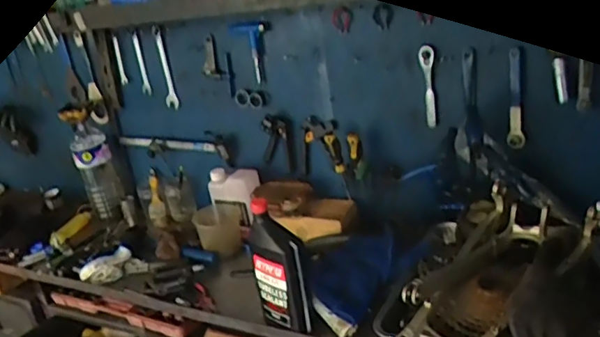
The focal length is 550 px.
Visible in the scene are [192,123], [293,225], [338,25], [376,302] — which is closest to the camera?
[376,302]

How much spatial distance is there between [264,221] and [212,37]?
559mm

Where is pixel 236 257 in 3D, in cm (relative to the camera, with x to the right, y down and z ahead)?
(-15.5, 21.6, 134.5)

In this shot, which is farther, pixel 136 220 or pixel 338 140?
pixel 136 220

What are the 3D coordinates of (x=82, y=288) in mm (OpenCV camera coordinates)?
(-520, 288, 1324)

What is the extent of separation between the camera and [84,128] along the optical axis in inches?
62.00

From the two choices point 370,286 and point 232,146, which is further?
point 232,146

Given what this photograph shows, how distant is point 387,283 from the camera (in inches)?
41.93

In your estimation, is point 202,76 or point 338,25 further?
point 202,76

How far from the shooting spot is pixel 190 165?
152.4cm

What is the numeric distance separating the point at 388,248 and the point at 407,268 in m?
0.06

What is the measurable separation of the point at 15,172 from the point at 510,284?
1730 millimetres

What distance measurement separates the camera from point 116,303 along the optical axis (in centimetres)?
131.4

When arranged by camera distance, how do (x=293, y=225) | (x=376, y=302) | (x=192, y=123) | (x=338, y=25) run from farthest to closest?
(x=192, y=123), (x=293, y=225), (x=338, y=25), (x=376, y=302)

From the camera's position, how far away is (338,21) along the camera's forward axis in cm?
119.3

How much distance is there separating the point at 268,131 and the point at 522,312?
76.4cm

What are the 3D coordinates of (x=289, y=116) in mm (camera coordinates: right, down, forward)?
(-25, -126, 1343)

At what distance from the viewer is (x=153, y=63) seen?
57.28 inches

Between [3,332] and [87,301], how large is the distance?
465 mm

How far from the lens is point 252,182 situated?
4.592 feet

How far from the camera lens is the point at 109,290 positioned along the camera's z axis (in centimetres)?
126.6

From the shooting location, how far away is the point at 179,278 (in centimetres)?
121.9

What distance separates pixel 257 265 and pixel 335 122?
436 millimetres
